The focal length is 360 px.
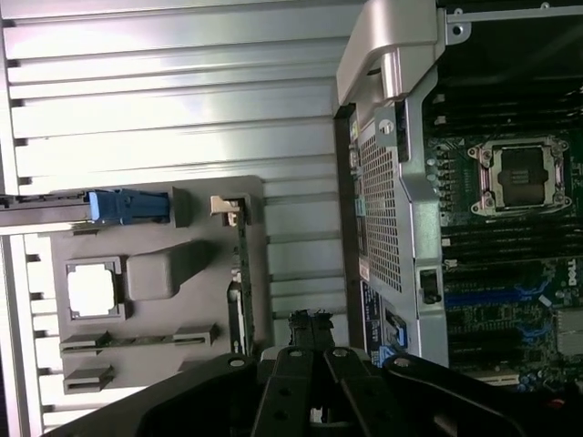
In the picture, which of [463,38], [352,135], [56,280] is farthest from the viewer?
[56,280]

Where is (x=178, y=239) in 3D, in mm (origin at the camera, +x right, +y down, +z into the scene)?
(-114, 17, 363)

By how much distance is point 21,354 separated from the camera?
371mm

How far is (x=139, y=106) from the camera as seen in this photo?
365mm

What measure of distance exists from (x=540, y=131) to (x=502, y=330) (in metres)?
0.202

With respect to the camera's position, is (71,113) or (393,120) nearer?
(393,120)

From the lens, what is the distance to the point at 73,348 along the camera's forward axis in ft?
1.111

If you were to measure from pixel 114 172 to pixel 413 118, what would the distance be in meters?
0.298

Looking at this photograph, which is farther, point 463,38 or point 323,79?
point 323,79

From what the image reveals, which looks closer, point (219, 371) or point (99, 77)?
point (219, 371)

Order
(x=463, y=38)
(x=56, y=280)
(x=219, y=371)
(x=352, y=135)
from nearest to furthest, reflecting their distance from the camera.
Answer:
1. (x=219, y=371)
2. (x=463, y=38)
3. (x=352, y=135)
4. (x=56, y=280)

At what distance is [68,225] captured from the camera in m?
0.215

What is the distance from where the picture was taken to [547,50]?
0.271 meters

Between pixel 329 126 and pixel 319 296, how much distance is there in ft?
0.574

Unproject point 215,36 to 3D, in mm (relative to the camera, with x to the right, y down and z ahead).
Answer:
(-76, -189, 362)

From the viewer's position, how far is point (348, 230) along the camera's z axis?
35.4 centimetres

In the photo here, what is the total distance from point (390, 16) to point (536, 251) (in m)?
0.284

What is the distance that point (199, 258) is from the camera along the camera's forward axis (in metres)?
0.335

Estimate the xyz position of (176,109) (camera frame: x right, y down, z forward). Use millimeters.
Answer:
(-117, -116, 365)

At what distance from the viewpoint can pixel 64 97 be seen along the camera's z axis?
1.198 ft

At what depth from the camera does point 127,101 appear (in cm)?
36.5

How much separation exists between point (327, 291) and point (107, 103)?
0.298 meters
